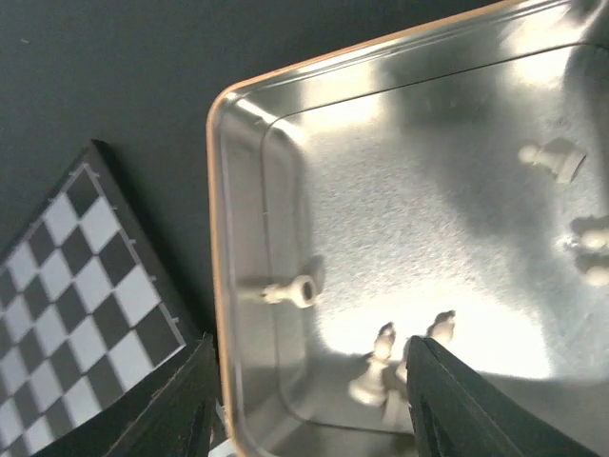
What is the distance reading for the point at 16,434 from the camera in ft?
1.015

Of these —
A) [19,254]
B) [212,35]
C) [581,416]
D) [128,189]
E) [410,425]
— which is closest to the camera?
[581,416]

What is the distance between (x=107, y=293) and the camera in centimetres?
26.9

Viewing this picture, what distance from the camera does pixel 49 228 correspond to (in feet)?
0.983

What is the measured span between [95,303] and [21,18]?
0.960 feet

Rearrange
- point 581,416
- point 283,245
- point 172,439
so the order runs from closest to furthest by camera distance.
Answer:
point 172,439
point 581,416
point 283,245

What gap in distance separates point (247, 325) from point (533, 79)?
18.3 cm

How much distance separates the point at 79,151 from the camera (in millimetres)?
309

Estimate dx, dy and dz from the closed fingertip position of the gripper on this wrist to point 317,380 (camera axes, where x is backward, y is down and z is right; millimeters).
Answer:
(-118, 53, 7)

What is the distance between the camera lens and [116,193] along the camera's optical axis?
10.60 inches

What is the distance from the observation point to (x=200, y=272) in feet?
0.828

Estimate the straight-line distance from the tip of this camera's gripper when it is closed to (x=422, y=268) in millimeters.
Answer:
113

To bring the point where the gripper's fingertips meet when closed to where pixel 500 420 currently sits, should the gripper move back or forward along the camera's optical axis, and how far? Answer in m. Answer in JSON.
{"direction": "back", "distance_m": 0.040}

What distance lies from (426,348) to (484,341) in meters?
0.117

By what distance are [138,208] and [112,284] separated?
5.7cm

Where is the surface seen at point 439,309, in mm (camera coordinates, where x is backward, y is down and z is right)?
(-187, 40, 70)

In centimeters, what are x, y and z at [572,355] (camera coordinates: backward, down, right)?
(-16.2, 5.5, 12.0)

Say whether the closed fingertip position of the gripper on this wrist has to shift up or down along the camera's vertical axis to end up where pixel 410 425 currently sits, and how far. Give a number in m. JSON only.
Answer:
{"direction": "down", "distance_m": 0.068}

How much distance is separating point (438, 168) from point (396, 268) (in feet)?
0.182

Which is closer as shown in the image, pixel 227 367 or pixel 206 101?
pixel 227 367

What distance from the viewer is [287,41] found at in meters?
0.230

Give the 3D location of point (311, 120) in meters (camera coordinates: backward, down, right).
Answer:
(-0.219, -0.064, 0.006)

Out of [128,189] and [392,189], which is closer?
[392,189]

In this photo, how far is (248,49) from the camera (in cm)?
24.2

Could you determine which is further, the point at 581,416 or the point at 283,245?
the point at 283,245

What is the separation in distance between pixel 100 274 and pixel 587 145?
0.995 ft

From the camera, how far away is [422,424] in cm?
8.3
